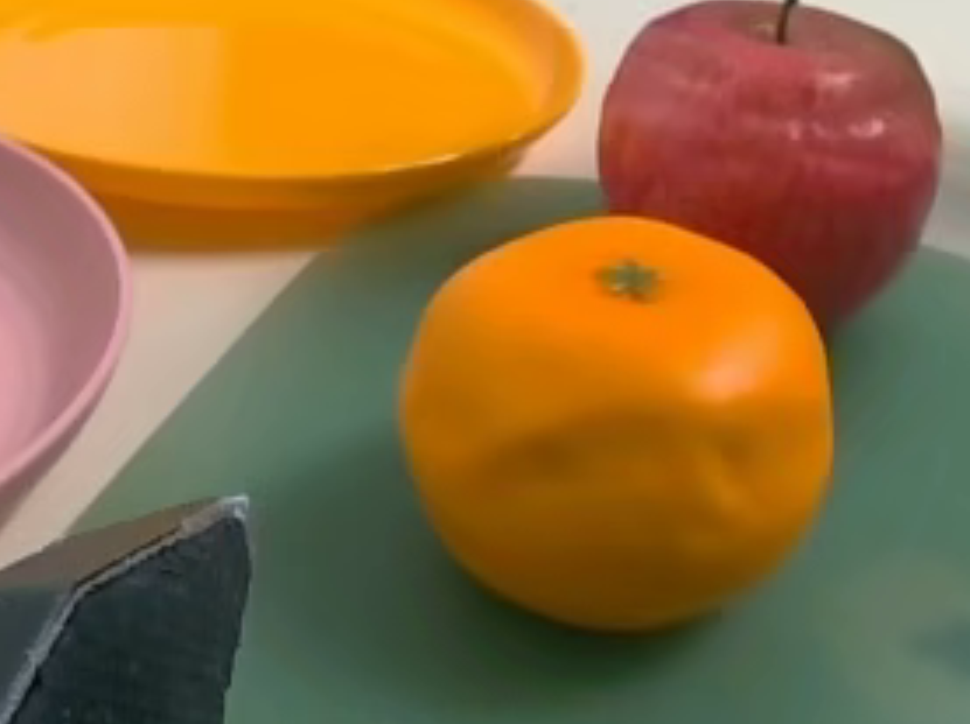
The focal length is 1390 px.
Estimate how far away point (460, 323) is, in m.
0.223
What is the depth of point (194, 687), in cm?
8.9
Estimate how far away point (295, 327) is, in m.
0.307
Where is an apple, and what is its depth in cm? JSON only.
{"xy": [768, 124], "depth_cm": 28.0}
